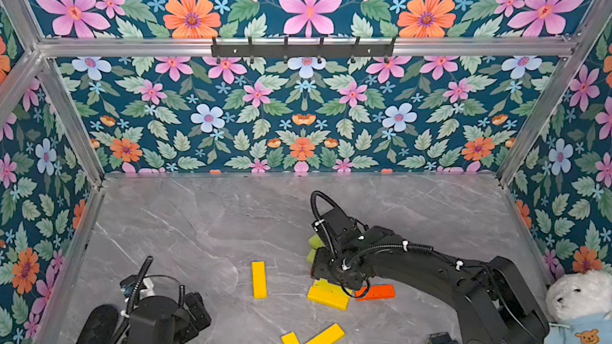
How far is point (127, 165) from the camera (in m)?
1.237
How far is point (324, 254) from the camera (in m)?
0.885
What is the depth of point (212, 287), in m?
1.004
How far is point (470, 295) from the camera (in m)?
0.515
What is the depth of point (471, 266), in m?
0.570
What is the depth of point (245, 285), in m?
1.003
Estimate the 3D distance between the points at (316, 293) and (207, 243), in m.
0.306
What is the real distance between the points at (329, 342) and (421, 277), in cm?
36.7
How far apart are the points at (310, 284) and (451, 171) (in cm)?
59.2
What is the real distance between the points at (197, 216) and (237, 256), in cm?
17.3
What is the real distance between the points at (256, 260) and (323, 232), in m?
0.309
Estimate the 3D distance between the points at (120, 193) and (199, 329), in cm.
61.6
